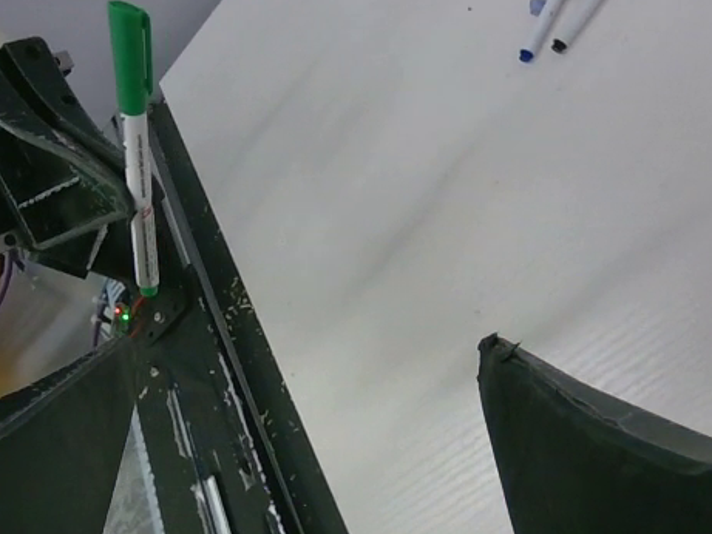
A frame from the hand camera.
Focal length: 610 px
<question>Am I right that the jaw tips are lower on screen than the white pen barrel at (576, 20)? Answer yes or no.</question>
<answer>Yes.</answer>
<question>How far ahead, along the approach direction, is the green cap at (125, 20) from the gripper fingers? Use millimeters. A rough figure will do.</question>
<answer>About 124 mm, forward only.</answer>
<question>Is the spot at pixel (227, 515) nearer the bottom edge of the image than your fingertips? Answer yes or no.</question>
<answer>Yes.</answer>
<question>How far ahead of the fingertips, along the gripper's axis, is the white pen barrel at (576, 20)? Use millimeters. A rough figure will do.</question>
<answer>292 mm along the approach axis.</answer>
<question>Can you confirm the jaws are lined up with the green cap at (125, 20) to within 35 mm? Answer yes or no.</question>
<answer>No.</answer>
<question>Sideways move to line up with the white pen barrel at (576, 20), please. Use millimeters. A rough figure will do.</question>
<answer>It comes to 174 mm to the right.</answer>
